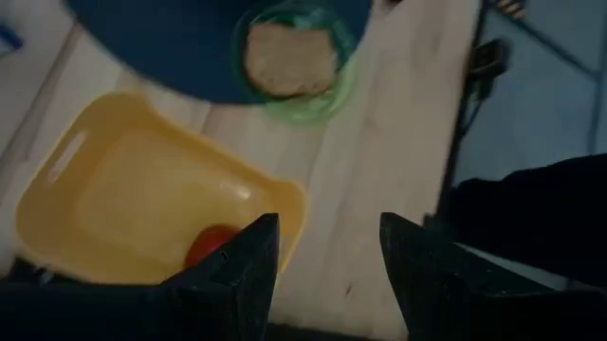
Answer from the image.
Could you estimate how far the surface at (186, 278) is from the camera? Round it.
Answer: 6 cm
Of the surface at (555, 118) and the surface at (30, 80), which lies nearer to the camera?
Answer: The surface at (30, 80)
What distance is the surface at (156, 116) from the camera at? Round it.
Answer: 28 cm
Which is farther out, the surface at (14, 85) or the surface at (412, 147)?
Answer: The surface at (412, 147)
